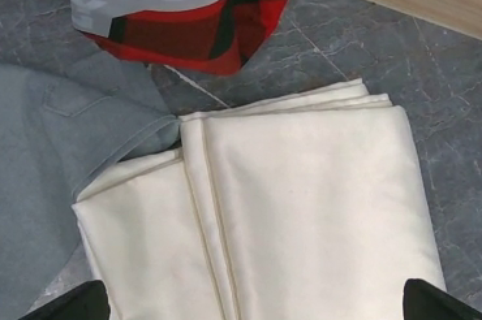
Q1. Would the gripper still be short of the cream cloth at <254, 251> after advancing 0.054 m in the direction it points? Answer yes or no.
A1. yes

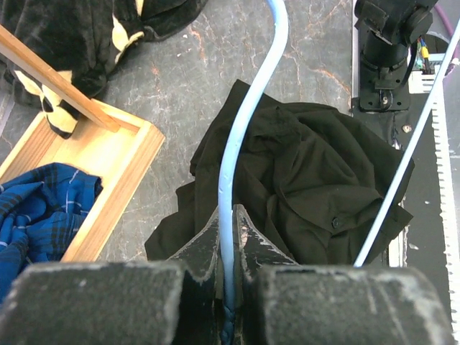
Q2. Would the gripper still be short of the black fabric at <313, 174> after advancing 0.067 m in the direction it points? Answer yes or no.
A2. yes

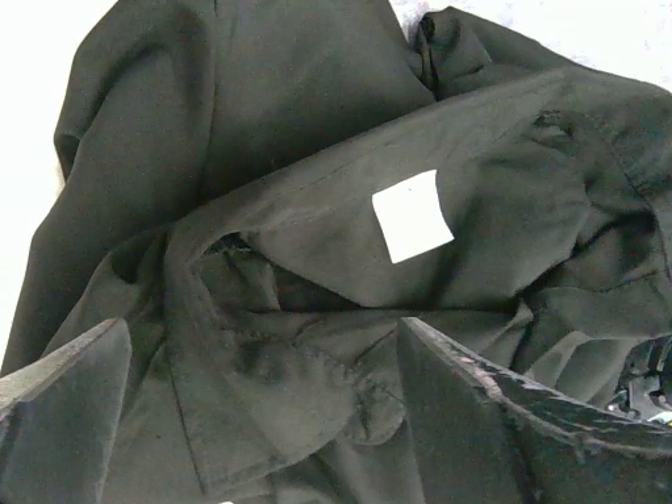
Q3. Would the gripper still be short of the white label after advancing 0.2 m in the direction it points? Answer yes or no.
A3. no

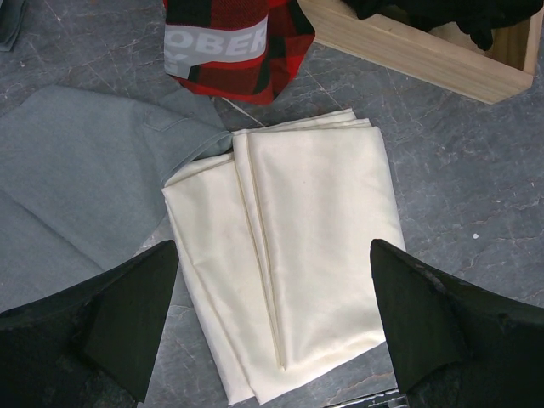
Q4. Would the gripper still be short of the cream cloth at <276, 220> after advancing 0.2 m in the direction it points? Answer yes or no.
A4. no

